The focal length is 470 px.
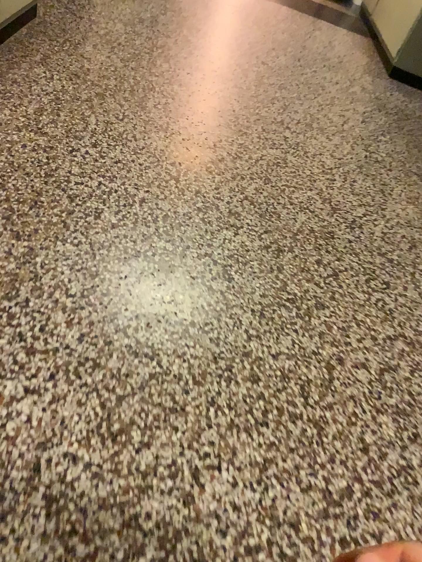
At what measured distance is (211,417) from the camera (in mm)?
1368

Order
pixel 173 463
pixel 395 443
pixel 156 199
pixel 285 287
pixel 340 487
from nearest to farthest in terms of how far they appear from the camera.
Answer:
pixel 173 463, pixel 340 487, pixel 395 443, pixel 285 287, pixel 156 199

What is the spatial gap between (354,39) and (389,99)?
144 centimetres

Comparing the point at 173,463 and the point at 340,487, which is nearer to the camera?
the point at 173,463

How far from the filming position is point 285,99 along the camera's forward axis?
10.6 feet

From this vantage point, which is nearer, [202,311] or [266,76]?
[202,311]

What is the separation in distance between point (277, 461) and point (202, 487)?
0.24 metres

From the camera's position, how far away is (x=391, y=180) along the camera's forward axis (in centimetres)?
280

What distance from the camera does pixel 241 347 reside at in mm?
1587

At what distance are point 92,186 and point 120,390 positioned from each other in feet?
3.12

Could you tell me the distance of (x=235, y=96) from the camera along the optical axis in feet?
9.88

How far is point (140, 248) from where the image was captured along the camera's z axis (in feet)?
5.84

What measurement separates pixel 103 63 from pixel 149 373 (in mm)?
2093

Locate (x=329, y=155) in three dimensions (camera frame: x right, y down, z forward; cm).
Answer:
(72, -72, 280)

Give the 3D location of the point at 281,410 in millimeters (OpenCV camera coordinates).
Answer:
(221, 421, 1450)

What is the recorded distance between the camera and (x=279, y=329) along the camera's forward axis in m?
1.69

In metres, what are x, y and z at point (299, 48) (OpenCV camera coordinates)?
(0.78, -2.01, 4.14)

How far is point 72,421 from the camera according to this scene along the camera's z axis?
1.24 meters

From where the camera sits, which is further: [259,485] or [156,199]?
[156,199]

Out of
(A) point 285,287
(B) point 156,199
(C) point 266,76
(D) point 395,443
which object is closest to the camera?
(D) point 395,443

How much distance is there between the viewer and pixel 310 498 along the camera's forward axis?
1282 mm

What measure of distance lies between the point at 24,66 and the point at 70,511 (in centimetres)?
224

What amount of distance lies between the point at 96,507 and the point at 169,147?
5.63ft
